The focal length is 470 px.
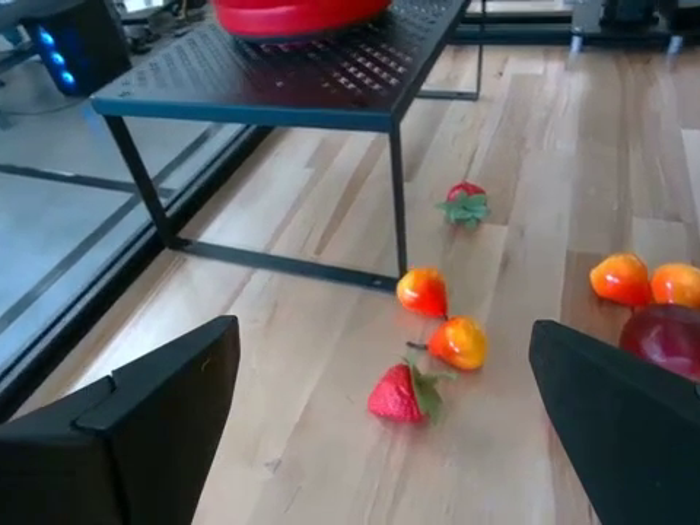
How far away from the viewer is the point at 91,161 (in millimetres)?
2328

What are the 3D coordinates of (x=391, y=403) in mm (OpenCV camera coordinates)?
(23, 77, 257)

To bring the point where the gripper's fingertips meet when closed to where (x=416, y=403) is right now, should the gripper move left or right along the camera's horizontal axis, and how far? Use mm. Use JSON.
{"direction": "right", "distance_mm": 26}

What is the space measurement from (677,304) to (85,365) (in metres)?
0.379

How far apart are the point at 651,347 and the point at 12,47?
12.767 feet

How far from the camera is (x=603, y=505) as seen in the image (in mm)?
83

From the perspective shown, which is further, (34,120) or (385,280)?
(34,120)

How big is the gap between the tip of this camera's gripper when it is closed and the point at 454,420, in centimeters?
17.7

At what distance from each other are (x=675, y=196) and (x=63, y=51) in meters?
3.357

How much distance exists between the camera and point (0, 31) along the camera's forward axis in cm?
267.1

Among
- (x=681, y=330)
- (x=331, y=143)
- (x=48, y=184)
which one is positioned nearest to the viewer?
(x=681, y=330)

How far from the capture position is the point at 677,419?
2.61 inches

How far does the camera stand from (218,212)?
44.2cm

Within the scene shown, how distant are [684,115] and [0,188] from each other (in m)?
2.699

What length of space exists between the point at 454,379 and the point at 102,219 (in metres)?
1.989

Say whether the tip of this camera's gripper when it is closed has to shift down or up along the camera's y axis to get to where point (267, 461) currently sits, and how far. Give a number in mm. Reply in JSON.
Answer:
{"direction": "down", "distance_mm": 91}

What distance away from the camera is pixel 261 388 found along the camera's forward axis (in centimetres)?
29.6

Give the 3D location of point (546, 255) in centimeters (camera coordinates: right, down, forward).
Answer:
(14.5, -0.5, 34.9)

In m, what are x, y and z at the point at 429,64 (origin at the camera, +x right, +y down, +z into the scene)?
(0.051, -0.127, 0.304)

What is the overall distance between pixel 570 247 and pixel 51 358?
1.260 ft

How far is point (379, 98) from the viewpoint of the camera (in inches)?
10.44

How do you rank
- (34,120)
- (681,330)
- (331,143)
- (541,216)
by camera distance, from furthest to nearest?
1. (34,120)
2. (331,143)
3. (541,216)
4. (681,330)

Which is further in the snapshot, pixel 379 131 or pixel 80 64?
pixel 80 64

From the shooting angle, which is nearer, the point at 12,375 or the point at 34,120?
the point at 12,375

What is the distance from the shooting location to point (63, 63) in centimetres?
284.6

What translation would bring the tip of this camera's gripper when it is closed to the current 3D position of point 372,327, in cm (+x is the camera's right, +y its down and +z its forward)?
(0.6, 2.4, 21.1)

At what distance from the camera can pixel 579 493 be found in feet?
0.751
